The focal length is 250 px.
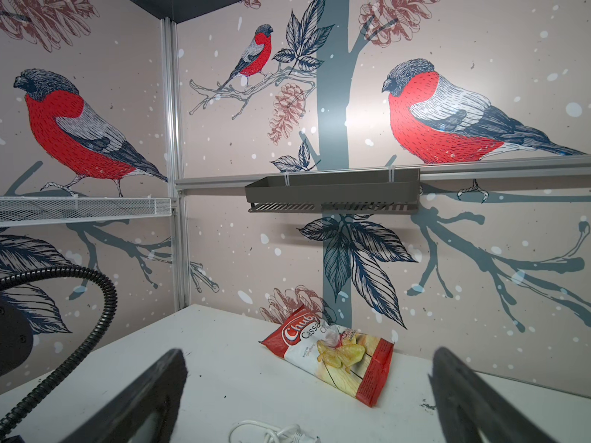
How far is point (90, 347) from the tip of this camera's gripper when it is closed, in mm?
245

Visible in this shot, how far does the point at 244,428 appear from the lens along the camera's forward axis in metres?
0.42

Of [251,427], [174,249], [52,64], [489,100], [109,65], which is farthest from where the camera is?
[174,249]

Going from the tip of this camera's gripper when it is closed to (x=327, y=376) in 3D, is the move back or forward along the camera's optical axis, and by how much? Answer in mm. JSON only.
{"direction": "forward", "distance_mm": 410}

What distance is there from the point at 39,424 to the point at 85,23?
87.4cm

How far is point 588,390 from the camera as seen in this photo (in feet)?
1.52

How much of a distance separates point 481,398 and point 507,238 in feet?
1.98

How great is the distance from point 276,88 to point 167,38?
1.506 feet

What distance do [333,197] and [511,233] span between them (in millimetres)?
389

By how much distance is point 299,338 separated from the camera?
57.9cm

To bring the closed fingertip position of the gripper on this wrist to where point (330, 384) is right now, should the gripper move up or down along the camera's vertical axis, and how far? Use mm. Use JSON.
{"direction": "down", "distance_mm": 257}

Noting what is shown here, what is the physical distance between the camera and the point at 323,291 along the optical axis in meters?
0.73

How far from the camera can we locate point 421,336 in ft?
2.00

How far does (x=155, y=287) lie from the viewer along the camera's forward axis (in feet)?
2.92

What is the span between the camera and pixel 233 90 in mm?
815

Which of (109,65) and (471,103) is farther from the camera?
(109,65)

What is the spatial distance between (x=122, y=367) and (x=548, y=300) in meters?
0.94

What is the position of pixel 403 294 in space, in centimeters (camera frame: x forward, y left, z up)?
(62.4, -27.7, -17.4)

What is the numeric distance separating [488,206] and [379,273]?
28.5cm

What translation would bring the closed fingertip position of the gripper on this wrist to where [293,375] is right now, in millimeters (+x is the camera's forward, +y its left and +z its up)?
(446, 7, -262)

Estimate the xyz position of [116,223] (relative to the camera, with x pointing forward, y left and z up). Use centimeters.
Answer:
(77.9, 53.7, -0.4)

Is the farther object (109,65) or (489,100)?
(109,65)

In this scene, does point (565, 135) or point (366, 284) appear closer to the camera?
point (565, 135)

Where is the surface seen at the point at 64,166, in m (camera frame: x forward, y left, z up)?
(0.670, 0.591, 0.133)

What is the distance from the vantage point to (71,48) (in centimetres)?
67.4

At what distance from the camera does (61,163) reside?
66.5 centimetres

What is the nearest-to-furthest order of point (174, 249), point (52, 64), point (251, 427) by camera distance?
1. point (251, 427)
2. point (52, 64)
3. point (174, 249)
